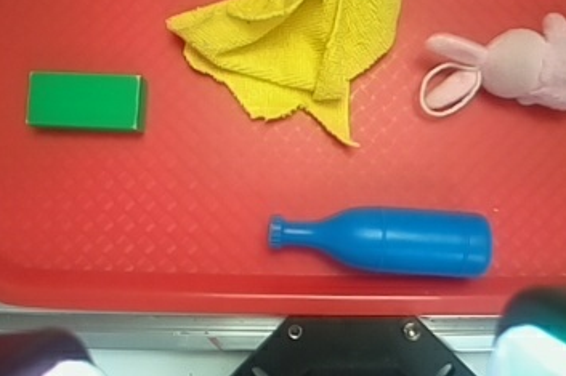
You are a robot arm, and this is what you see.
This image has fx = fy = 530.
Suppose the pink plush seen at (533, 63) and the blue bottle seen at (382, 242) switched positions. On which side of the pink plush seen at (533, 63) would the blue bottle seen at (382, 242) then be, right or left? Right.
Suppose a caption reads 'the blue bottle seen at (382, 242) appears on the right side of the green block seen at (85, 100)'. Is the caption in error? No.
